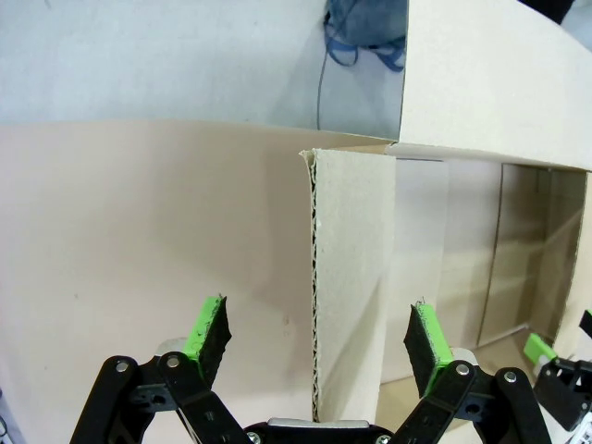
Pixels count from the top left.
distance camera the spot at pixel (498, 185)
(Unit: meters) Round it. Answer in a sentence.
The depth of the spot at pixel (498, 185) is 0.35 meters.
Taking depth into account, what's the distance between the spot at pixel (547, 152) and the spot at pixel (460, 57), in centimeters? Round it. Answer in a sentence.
The estimated distance from the spot at pixel (460, 57) to the spot at pixel (547, 152) is 12 centimeters.
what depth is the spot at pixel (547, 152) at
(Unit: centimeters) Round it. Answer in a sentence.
The estimated depth of the spot at pixel (547, 152) from the camera is 22 centimeters.
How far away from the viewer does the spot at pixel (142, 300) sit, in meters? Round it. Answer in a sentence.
In this image, the depth of the spot at pixel (142, 300) is roughly 0.26 meters.
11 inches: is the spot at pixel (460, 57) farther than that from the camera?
no
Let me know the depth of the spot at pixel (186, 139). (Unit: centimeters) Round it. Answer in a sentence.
Along the camera's viewing axis, the spot at pixel (186, 139) is 25 centimeters out.
